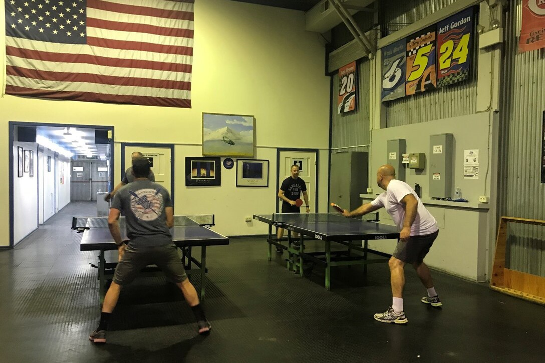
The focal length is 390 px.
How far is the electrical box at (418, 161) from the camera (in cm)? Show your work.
Endpoints: (408, 161), (425, 161)
Physical span ≈ 29.2 cm
Apparent span = 425 − 408 = 17 px
Distance from the camera = focal length × physical span / apparent span = 390 × 29.2 / 17 = 669.9 cm
